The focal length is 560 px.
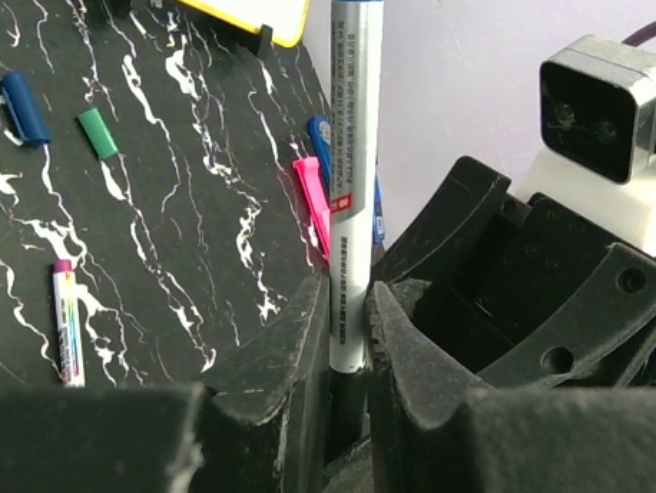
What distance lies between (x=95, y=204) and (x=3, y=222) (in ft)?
0.20

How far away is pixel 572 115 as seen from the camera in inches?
7.29

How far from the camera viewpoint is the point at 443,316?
21.5 cm

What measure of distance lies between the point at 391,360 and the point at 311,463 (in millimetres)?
25

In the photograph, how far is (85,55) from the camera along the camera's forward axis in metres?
0.37

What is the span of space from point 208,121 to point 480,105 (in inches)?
12.66

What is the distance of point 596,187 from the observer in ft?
0.62

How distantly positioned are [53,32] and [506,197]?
0.31 m

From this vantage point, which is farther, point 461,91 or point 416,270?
point 461,91

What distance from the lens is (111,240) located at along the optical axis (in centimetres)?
35.3

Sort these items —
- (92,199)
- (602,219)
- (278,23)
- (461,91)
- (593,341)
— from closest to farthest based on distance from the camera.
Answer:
(593,341)
(602,219)
(92,199)
(278,23)
(461,91)

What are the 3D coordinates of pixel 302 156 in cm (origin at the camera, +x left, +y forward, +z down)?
(2.5, 57.5, -9.2)

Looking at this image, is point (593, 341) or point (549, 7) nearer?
point (593, 341)

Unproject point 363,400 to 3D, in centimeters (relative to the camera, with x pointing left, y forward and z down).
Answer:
(-1.0, 15.7, 4.3)

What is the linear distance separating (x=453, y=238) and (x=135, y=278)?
0.23 metres

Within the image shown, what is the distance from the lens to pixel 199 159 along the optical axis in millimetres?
442

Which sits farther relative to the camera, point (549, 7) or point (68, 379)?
point (549, 7)

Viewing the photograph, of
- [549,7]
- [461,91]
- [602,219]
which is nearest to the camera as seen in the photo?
[602,219]

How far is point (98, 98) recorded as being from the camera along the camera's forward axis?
373 millimetres

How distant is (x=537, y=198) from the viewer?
206 millimetres

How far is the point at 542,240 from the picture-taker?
0.20 metres

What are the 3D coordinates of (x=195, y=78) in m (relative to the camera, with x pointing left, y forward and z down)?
(0.109, 0.463, -0.139)

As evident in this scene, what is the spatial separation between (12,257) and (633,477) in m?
0.32
